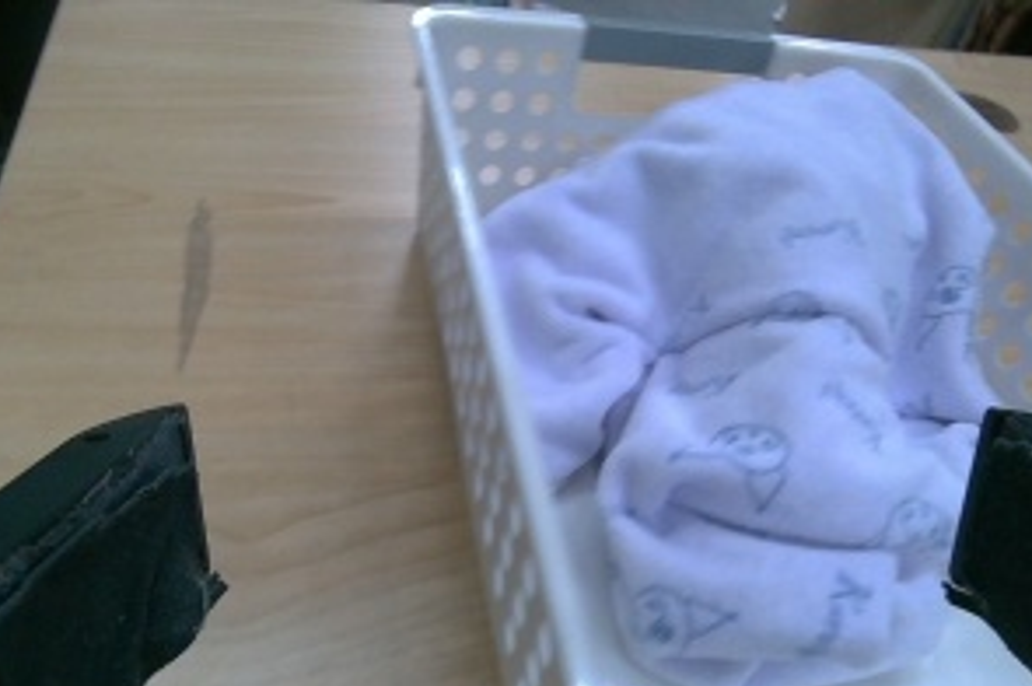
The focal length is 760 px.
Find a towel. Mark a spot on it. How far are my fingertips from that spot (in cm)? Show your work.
Where the fingertips would meet: pixel (565, 471), depth ≈ 11.4 cm
Towel: pixel (739, 267), depth ≈ 23.3 cm
Forward = object depth − fingertip depth = 23.3 − 11.4 = 11.9 cm
Right of the fingertips ≈ 6.4 cm
Down from the fingertips ≈ -5.4 cm
Distance = √(forward² + right² + down²) = √(11.9² + 6.4² + (-5.4)²) = 14.6 cm
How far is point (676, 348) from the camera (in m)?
0.242
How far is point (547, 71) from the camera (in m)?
0.281
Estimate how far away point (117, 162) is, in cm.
31.6
